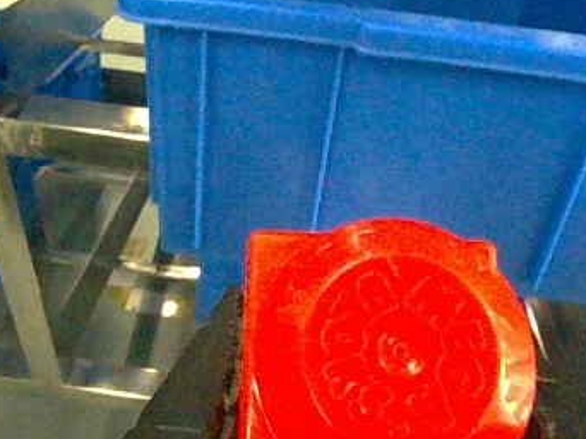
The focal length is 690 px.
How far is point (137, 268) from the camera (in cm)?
110.3
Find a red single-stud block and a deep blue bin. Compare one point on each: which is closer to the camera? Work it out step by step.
Red single-stud block: at (389, 386), depth ≈ 7.0 cm
Deep blue bin: at (520, 95), depth ≈ 33.2 cm
Depths: 7.0 < 33.2
Answer: red single-stud block
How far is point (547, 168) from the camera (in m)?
0.357
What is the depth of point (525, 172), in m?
0.360
